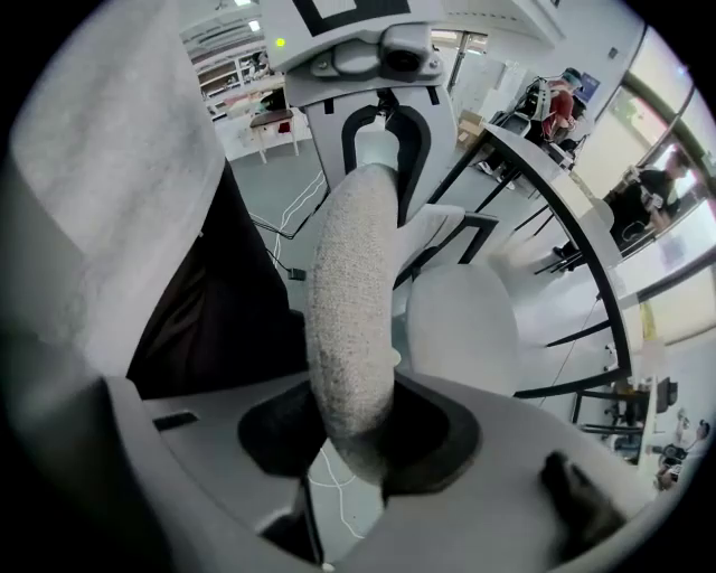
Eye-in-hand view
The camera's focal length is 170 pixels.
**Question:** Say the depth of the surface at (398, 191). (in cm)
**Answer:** Somewhere near 12.2 cm.

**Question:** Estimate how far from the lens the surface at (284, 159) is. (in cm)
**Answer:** It's 143.1 cm away.

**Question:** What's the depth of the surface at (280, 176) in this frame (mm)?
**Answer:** 1341 mm from the camera.

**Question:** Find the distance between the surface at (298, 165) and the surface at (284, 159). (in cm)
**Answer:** Just about 22.7 cm.

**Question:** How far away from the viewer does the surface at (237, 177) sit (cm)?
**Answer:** Depth: 134.8 cm.

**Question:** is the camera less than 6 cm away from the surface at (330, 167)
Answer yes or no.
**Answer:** No

